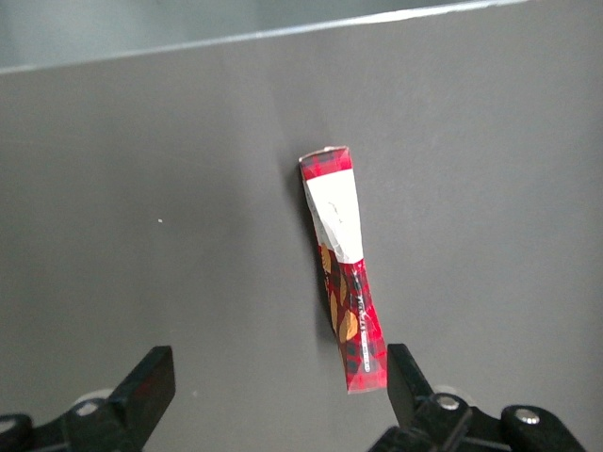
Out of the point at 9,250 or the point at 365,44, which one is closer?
the point at 365,44

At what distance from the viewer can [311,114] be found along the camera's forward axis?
39.4 centimetres

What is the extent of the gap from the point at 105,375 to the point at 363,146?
16.15 inches

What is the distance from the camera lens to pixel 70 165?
410 millimetres

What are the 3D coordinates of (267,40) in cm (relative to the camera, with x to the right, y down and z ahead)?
(-3.9, -20.2, 38.5)

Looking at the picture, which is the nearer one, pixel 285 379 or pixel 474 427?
pixel 474 427

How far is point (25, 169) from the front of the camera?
412 millimetres

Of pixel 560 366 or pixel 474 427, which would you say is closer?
pixel 474 427

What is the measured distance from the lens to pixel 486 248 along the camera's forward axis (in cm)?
40.8

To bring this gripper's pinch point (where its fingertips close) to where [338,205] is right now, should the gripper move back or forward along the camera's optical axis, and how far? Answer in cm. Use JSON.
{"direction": "forward", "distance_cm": 13.8}

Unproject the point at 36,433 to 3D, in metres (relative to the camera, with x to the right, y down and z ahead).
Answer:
(-0.073, 0.056, 0.100)

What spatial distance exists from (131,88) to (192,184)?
12.2 centimetres

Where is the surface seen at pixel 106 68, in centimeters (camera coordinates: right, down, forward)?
(-21.4, -17.7, 39.4)

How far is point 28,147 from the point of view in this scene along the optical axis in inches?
16.09

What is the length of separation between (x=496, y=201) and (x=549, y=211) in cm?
6.1

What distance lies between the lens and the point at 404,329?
42.4 cm

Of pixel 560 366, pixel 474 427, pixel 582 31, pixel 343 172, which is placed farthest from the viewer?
pixel 560 366

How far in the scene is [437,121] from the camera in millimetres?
391

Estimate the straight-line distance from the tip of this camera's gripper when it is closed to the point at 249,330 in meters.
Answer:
0.280

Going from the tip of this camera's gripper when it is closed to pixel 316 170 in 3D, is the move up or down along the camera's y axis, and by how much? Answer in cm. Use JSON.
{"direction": "up", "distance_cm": 10.2}

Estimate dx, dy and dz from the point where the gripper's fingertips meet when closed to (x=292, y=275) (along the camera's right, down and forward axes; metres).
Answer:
(-0.001, -0.001, 0.256)

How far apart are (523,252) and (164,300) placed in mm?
415

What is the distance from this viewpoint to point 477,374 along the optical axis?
1.407 ft

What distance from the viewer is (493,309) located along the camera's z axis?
41.7 centimetres

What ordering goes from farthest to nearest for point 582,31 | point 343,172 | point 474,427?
1. point 582,31
2. point 343,172
3. point 474,427

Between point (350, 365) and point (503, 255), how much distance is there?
0.222 m

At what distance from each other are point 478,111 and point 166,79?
33.7cm
